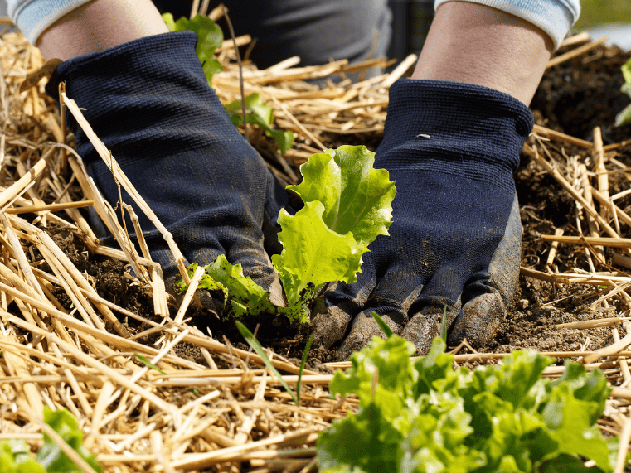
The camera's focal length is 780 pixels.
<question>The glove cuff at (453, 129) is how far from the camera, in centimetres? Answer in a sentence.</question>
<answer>From where the picture was taken, the glove cuff at (453, 129) is about 50.3 cm away.</answer>
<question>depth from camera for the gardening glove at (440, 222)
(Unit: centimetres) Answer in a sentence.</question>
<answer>The gardening glove at (440, 222) lies at roughly 47.2 cm from the camera.</answer>
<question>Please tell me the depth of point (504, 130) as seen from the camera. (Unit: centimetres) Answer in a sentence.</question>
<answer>Judging by eye, point (504, 130) is 50.1 cm from the camera.</answer>
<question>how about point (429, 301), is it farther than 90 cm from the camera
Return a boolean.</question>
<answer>false</answer>
